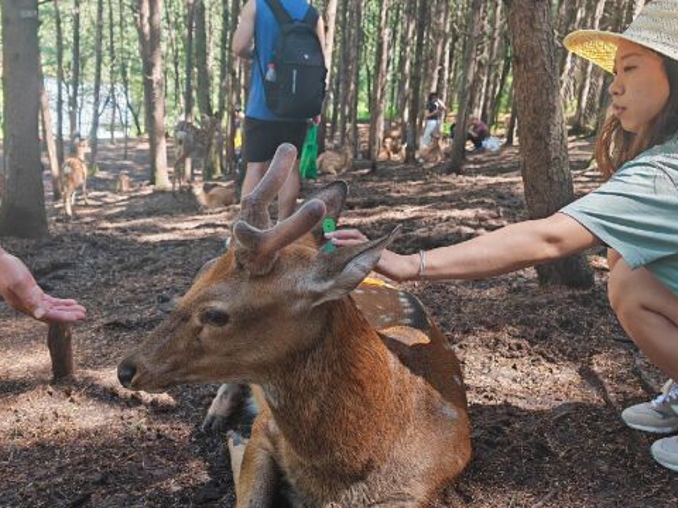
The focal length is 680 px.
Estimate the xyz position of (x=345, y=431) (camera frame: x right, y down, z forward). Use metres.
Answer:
(0.02, 0.60, 2.29)

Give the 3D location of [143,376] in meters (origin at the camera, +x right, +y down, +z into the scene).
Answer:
(-0.64, 0.40, 2.21)

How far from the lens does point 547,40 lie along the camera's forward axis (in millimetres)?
4317

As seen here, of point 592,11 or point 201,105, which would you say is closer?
point 592,11

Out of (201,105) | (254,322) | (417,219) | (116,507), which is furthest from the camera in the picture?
(201,105)

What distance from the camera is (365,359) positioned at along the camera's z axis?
2336 millimetres

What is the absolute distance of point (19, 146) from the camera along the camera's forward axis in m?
7.81

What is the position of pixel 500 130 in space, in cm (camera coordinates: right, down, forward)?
(695, -531, 2889)

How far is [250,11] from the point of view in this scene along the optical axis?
17.4 ft

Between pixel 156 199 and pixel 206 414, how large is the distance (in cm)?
1191

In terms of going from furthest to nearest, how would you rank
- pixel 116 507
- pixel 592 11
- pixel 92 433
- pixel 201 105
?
pixel 201 105
pixel 592 11
pixel 92 433
pixel 116 507

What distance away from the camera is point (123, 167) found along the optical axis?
2796 cm

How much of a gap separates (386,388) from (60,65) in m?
19.4

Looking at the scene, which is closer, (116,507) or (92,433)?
(116,507)

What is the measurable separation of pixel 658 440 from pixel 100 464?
92.8 inches

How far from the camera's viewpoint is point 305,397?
2.26 metres

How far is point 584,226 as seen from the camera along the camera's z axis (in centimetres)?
230

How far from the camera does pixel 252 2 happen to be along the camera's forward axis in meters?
5.32

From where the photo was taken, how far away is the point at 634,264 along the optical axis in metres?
2.28

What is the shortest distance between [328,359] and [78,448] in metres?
1.57

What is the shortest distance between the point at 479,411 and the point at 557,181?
1.88 meters

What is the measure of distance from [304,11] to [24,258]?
3.91m
